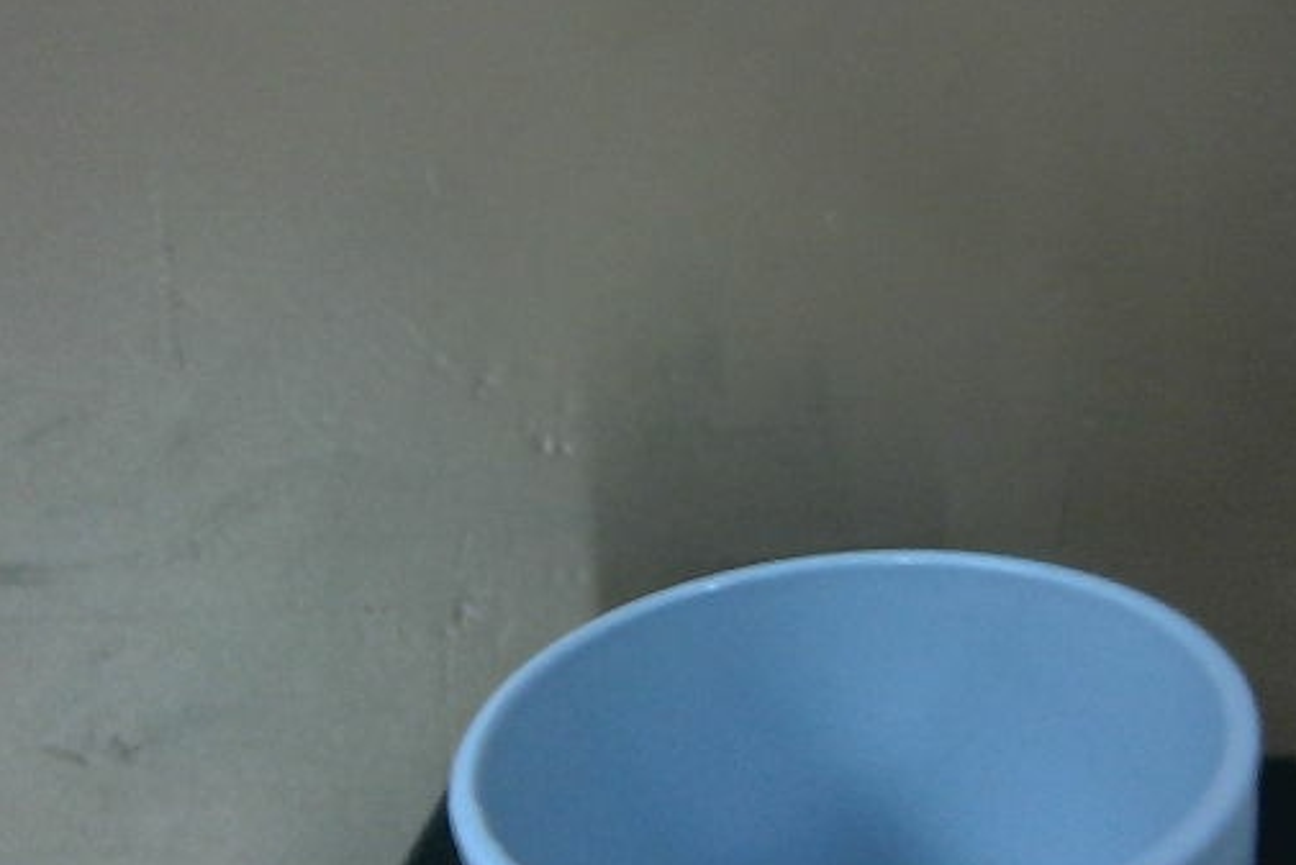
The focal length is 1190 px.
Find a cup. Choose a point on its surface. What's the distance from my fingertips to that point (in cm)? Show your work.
Where the fingertips would meet: at (869, 792), depth ≈ 16.0 cm
Cup: at (853, 763), depth ≈ 15.6 cm
Ahead = object depth − fingertip depth = 15.6 − 16.0 = -0.4 cm
Right of the fingertips ≈ -0.2 cm
Down from the fingertips ≈ -0.5 cm
Distance = √(ahead² + right² + down²) = √((-0.4)² + (-0.2)² + (-0.5)²) = 0.7 cm
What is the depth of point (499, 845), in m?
0.13
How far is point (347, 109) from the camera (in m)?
0.15
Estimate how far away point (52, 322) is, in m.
0.15
